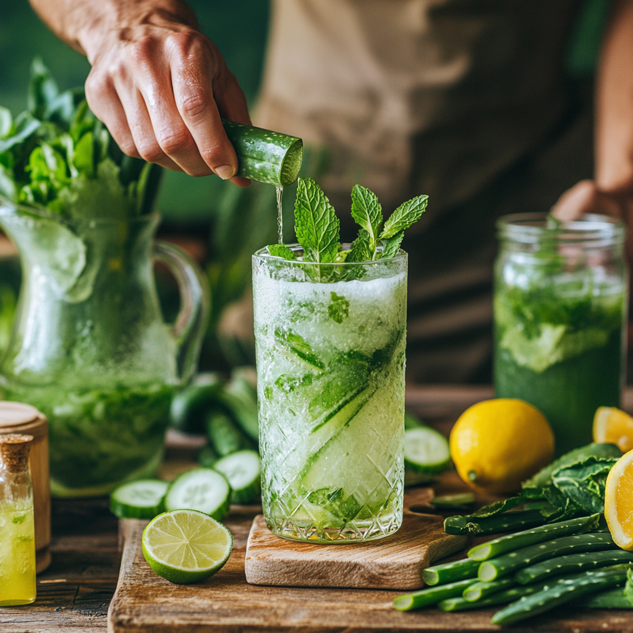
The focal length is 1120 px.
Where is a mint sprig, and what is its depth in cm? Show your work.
Position in the image: (327, 226)
Endpoints: (267, 247), (420, 217)
Size in the image = √((420 − 267)² + (247 − 217)²) = 156 px
Physical size ≈ 8.5 cm
Depth = focal length × physical size ÷ size in the image = 1120 × 8.5 ÷ 156 = 61.0 cm
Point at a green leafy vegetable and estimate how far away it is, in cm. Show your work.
Position in the image: (553, 491)
Endpoints: (448, 532), (620, 455)
Size in the image = √((620 − 448)² + (532 − 455)²) = 188 px
Physical size ≈ 10.8 cm
Depth = focal length × physical size ÷ size in the image = 1120 × 10.8 ÷ 188 = 64.3 cm
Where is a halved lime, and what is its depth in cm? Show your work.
Position in the image: (186, 546)
Endpoints: (142, 543), (231, 548)
Size in the image = √((231 − 142)² + (548 − 543)²) = 89 px
Physical size ≈ 4.8 cm
Depth = focal length × physical size ÷ size in the image = 1120 × 4.8 ÷ 89 = 60.4 cm
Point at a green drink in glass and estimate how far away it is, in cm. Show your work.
Position in the image: (331, 379)
Endpoints: (311, 182), (331, 542)
Size in the image = √((331 − 311)² + (542 − 182)²) = 361 px
Physical size ≈ 19.6 cm
Depth = focal length × physical size ÷ size in the image = 1120 × 19.6 ÷ 361 = 60.8 cm
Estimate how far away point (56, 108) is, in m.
0.726
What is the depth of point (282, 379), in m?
0.610
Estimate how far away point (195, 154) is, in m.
0.617
